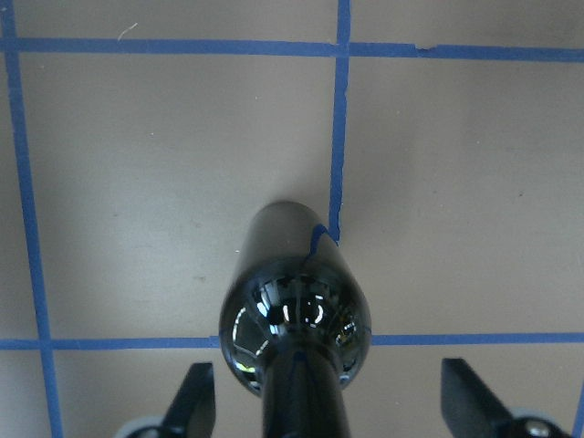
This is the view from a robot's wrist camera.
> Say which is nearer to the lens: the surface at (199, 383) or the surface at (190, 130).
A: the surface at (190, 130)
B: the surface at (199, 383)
B: the surface at (199, 383)
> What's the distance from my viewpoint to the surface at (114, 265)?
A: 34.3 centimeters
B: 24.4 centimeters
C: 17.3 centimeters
A: 34.3 centimeters
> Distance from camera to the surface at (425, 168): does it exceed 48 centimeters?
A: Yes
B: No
B: No
